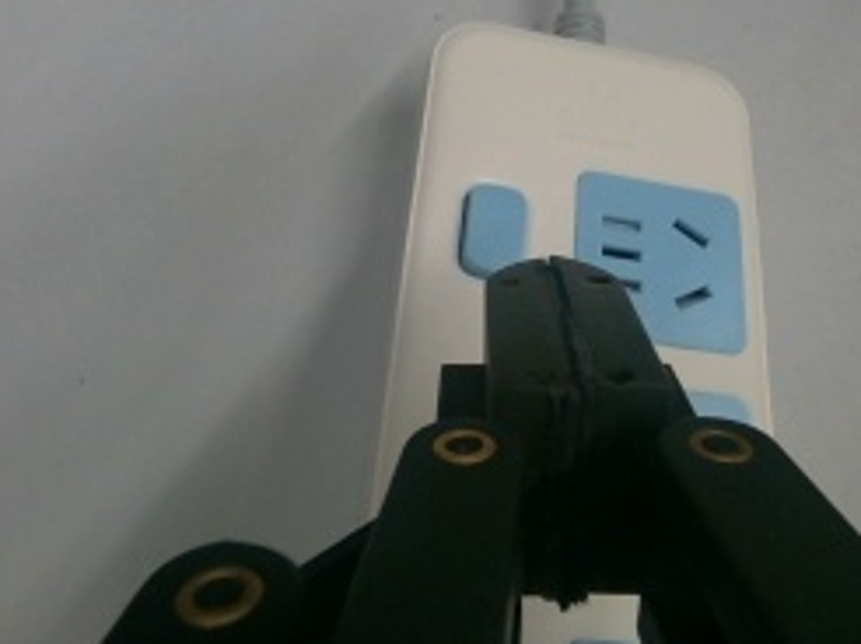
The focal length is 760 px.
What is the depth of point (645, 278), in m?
0.14
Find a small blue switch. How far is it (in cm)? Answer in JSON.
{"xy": [495, 225], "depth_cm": 14.0}
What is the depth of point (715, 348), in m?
0.14
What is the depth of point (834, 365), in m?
0.18
